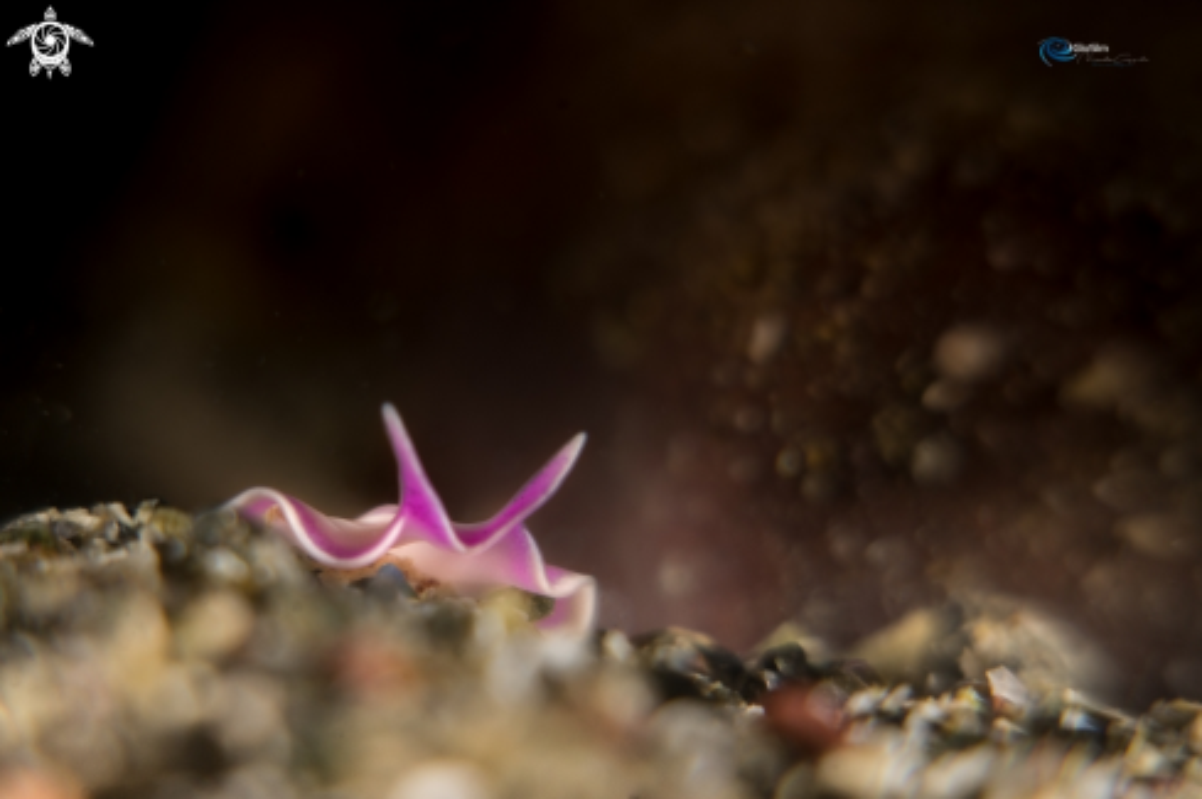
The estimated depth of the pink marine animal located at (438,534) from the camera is 3.7 centimeters.
